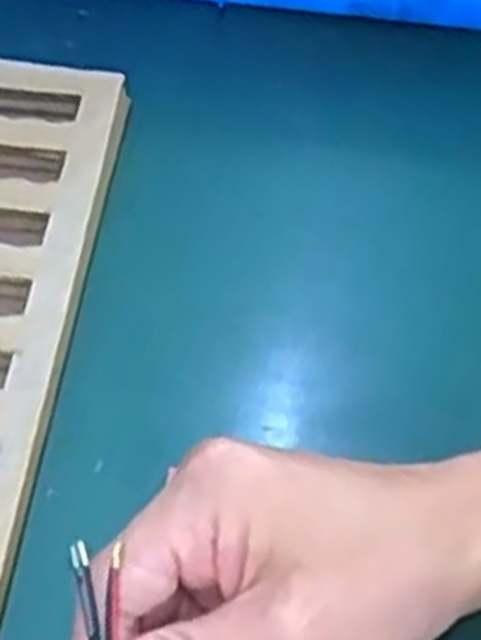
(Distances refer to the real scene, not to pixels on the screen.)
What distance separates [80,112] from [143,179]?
0.04 meters

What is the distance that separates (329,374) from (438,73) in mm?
167

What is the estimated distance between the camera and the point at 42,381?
425mm

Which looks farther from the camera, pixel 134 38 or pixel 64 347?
pixel 134 38

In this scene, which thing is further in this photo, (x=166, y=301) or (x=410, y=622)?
(x=166, y=301)

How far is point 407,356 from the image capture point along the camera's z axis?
463 millimetres

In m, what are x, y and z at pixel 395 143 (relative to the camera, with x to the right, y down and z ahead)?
(0.071, -0.081, 0.513)

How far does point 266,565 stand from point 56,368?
133 millimetres

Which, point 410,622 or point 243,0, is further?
point 243,0

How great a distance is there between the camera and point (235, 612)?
33.3 centimetres

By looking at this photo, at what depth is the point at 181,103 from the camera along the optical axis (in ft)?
1.68

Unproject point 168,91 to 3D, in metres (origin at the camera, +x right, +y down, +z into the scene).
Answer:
(-0.033, -0.105, 0.513)

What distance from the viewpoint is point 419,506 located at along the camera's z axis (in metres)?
0.34

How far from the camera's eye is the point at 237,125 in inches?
20.07

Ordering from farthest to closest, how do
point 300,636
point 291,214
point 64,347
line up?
point 291,214, point 64,347, point 300,636

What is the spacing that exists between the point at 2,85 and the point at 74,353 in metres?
0.13

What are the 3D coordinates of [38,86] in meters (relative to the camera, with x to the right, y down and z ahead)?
(-0.088, -0.102, 0.487)

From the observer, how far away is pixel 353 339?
46.5 centimetres

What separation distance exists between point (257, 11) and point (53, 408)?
0.23m

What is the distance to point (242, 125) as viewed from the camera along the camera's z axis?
0.51 meters

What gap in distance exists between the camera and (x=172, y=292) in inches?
18.00

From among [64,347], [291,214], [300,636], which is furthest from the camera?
[291,214]

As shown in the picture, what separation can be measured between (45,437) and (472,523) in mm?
159
